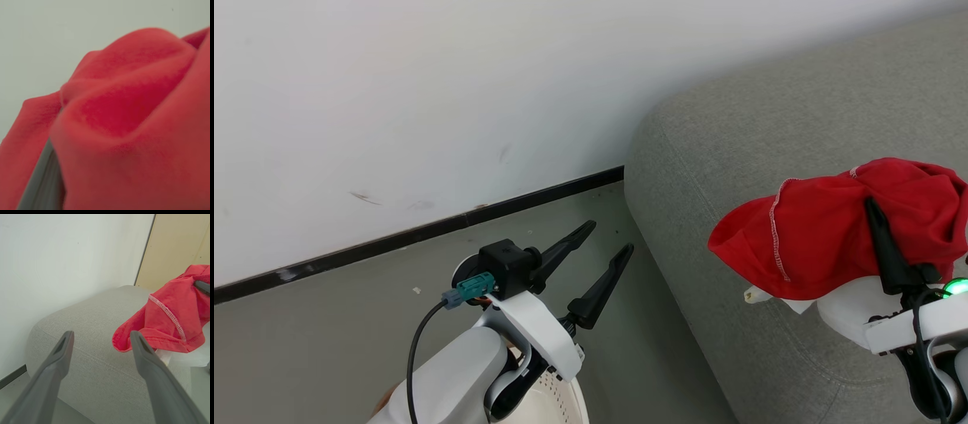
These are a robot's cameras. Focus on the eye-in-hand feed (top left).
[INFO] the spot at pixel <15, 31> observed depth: 47.6 cm
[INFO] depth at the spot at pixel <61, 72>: 56.4 cm
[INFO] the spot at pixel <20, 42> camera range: 49.2 cm
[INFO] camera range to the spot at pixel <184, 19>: 57.0 cm
